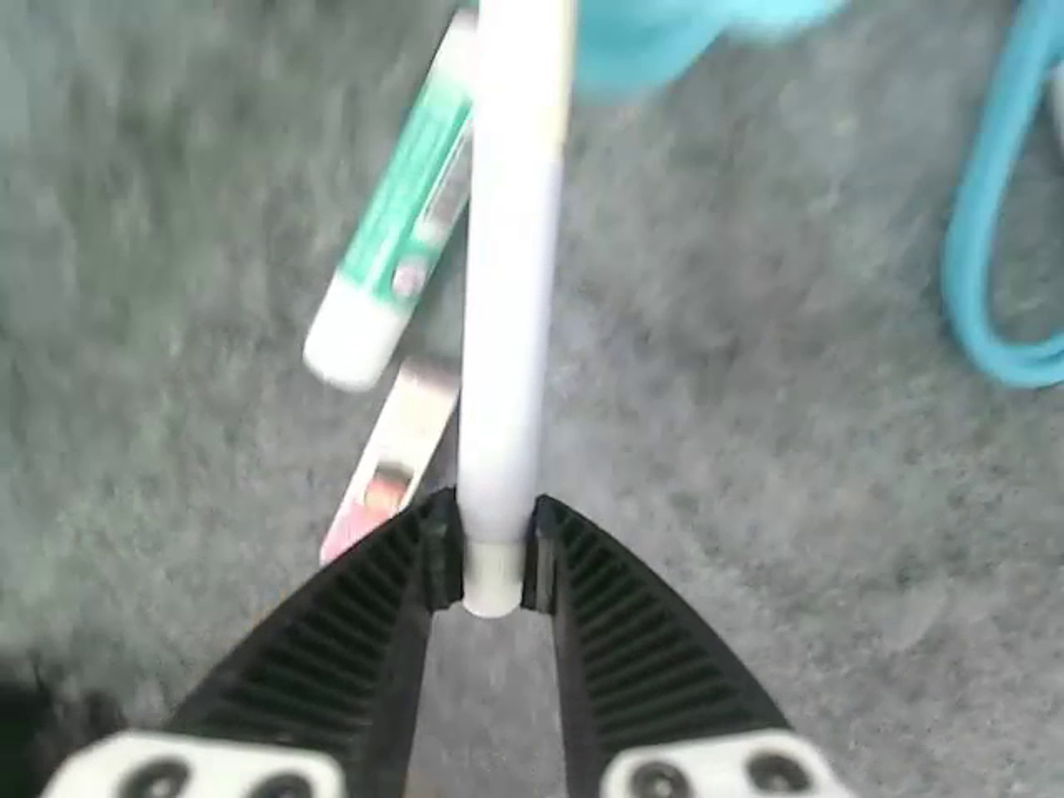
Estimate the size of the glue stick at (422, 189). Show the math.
Real span ≈ 7.6 cm
Endpoints: (332, 385), (472, 83)
Apparent span = sqrt((472 - 332)^2 + (385 - 83)^2) = 333 px
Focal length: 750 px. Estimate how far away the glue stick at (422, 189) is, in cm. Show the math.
Distance = focal length * real span / apparent span = 750 * 7.6 / 333 = 17.1 cm
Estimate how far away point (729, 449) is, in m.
0.208
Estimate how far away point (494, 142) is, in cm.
10.5
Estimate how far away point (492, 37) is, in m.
0.101
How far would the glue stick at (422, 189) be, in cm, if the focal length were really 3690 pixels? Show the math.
Distance = focal length * real span / apparent span = 3690 * 7.6 / 333 = 84.2 cm
